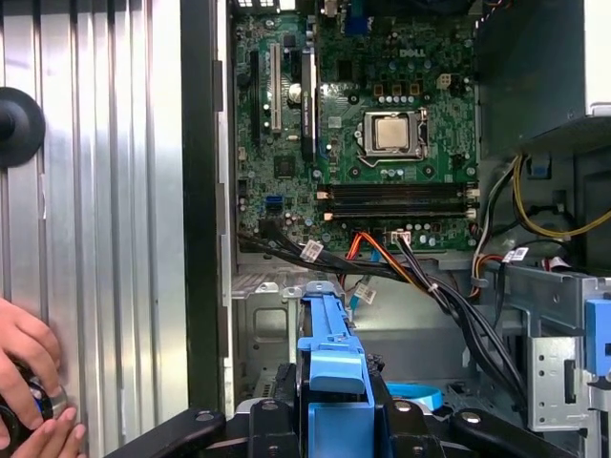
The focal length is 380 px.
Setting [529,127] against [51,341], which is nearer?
[529,127]

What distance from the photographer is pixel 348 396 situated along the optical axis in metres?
0.121

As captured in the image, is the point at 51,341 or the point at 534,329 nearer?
the point at 534,329

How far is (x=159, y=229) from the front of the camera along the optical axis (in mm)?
399

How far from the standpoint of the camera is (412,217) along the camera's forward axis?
0.376 meters

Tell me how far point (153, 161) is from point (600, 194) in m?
0.447

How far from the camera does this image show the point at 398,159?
378 mm

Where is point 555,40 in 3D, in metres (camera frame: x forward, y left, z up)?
(0.271, -0.181, 0.140)

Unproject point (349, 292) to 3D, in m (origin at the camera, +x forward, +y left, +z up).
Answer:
(0.342, -0.040, -0.053)

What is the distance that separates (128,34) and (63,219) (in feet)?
0.687

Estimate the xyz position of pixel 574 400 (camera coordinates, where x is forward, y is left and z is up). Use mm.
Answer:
(240, -173, -107)

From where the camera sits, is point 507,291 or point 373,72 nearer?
point 507,291

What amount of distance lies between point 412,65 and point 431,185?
12.3 cm

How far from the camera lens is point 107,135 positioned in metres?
0.399

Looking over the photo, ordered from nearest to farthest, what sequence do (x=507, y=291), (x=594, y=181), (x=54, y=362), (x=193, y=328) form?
1. (x=193, y=328)
2. (x=507, y=291)
3. (x=594, y=181)
4. (x=54, y=362)

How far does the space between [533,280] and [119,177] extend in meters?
0.400

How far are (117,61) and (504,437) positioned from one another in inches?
18.03

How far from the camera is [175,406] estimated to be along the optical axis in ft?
1.315

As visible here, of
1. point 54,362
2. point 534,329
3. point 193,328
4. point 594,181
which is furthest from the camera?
point 54,362

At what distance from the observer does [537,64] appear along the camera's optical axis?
0.954ft

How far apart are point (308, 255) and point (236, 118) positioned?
16.6cm

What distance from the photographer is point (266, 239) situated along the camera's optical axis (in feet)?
1.230

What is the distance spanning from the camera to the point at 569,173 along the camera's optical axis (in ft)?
1.284
